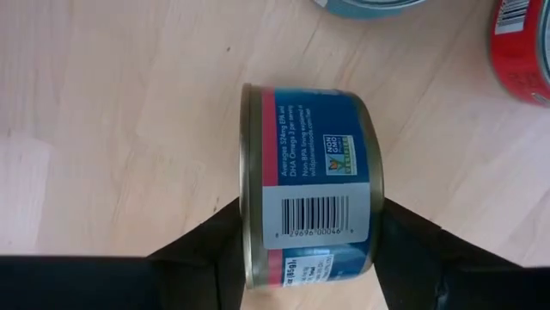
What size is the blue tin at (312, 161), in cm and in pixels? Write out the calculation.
Real size ~ 6.6 cm
Opposite edges: (312, 89), (312, 282)
Size in the image = 282 - 89 = 193 px
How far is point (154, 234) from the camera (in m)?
0.188
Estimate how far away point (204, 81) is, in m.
0.154
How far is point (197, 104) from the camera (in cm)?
15.8
